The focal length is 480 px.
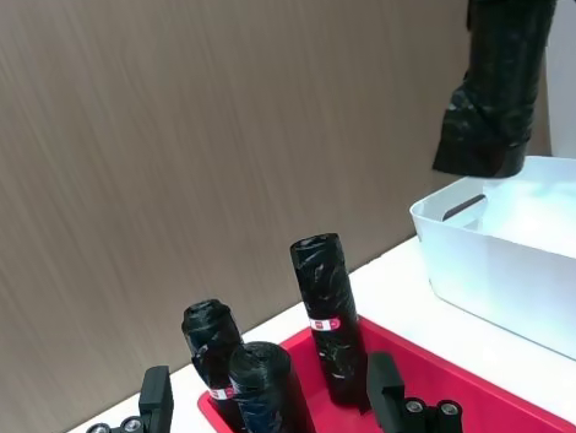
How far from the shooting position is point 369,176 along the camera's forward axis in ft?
2.291

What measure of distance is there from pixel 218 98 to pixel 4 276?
0.303m

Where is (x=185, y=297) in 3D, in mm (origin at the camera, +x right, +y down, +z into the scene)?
(-126, 99, 585)

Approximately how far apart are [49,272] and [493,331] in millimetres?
475

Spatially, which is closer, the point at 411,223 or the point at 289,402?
the point at 289,402

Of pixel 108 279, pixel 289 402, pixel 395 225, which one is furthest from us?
pixel 395 225

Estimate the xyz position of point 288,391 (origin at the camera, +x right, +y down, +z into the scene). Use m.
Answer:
(0.000, 0.109, 0.301)

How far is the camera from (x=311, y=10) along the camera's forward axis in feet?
1.968

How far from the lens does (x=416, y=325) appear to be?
0.566 m

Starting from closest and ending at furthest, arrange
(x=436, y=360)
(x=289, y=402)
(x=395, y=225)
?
(x=289, y=402) → (x=436, y=360) → (x=395, y=225)

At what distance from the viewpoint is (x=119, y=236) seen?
20.84 inches

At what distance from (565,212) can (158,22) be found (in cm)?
52.6

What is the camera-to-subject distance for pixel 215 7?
0.537 meters

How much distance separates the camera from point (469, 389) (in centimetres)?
37.5

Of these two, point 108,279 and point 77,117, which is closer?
point 77,117

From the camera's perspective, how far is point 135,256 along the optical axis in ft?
1.783

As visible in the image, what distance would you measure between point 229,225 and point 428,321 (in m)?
0.260

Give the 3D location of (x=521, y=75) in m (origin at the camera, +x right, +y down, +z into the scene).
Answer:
(0.145, -0.088, 0.311)

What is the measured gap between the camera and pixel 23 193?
47.0 cm

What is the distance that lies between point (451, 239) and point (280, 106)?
0.842 ft

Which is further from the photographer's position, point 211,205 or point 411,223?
point 411,223

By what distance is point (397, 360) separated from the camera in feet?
1.451

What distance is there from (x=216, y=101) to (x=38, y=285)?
0.930 ft
